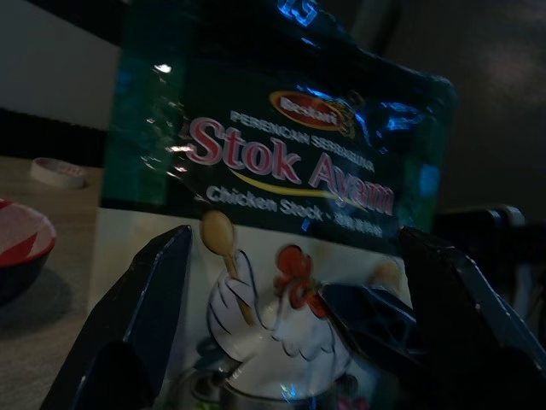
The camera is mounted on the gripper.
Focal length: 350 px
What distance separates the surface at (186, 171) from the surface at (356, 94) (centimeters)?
7.2 centimeters.
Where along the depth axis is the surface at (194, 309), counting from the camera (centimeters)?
10.7 centimeters.
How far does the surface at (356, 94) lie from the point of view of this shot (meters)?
0.135 meters.
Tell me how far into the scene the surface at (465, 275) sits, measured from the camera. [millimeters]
76 millimeters.
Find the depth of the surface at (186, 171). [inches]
4.4 inches.
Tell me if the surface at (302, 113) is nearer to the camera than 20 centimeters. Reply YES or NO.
YES.
